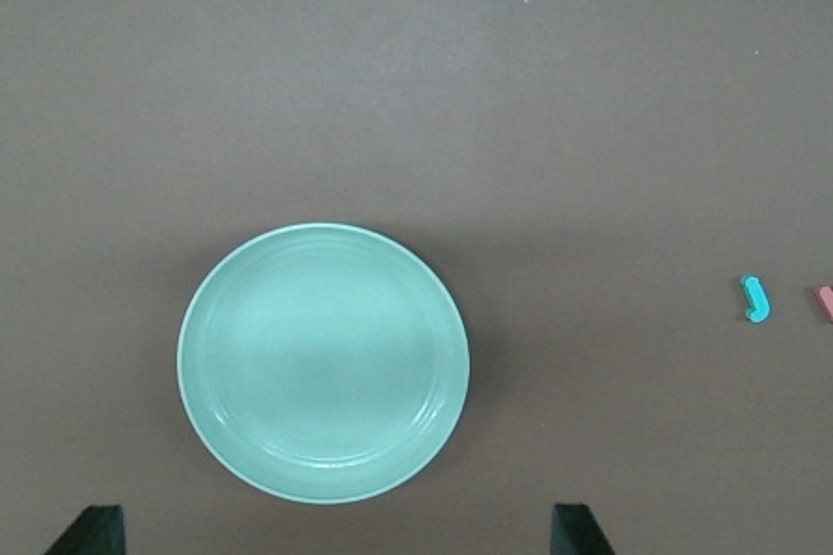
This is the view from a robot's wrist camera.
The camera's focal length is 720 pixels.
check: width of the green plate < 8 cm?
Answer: No.
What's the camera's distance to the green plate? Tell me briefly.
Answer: I'd estimate 51.1 cm.
